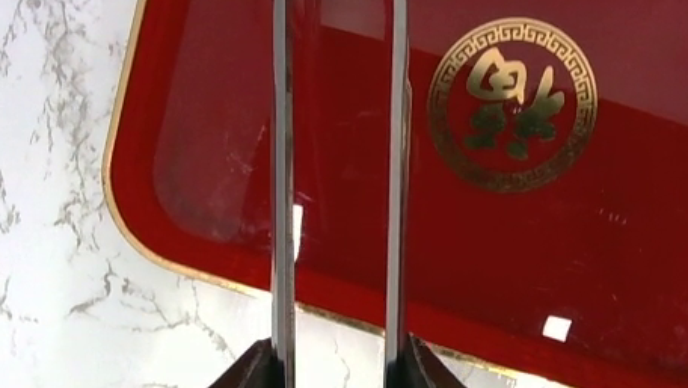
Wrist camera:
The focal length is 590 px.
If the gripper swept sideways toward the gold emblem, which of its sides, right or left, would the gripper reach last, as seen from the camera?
right

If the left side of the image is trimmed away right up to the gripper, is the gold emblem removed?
no

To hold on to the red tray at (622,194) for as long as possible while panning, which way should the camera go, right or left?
right

